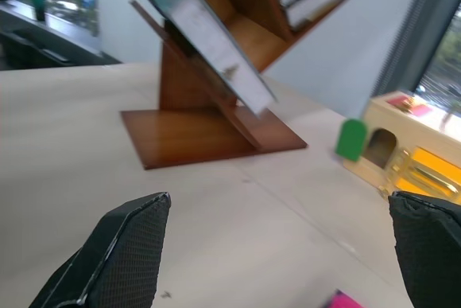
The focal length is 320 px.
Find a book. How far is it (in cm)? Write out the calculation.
Pixel: (217, 45)
Endpoints: (197, 51), (224, 26)
Size in pixels = sqrt((224 - 197)^2 + (51 - 26)^2) = 37 px
Physical size ≈ 4.0 cm
Distance from the camera = focal length * physical size / size in pixels = 320 * 4.0 / 37 = 34.6 cm
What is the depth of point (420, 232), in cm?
8.1
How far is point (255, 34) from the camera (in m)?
0.454
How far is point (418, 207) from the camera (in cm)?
8.7
